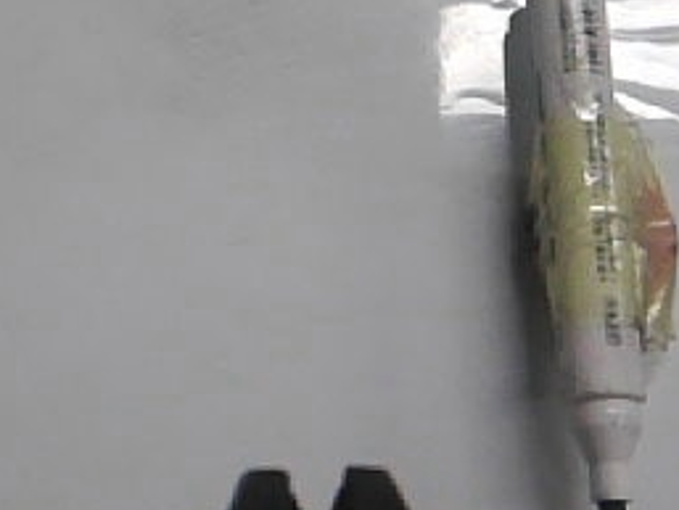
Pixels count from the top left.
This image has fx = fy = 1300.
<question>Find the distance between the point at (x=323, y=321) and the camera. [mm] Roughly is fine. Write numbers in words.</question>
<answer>Two hundred seventy-three millimetres</answer>
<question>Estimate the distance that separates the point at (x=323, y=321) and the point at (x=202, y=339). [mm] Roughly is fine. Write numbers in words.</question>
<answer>Twenty-six millimetres</answer>
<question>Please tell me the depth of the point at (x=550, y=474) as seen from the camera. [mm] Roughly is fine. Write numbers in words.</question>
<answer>Two hundred sixty-three millimetres</answer>
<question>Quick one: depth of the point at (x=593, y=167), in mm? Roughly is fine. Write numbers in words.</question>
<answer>Two hundred fifty-four millimetres</answer>
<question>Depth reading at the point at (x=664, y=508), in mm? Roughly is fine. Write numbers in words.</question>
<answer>Two hundred sixty millimetres</answer>
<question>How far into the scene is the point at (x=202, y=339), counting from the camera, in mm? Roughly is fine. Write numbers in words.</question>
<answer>Two hundred seventy-three millimetres</answer>
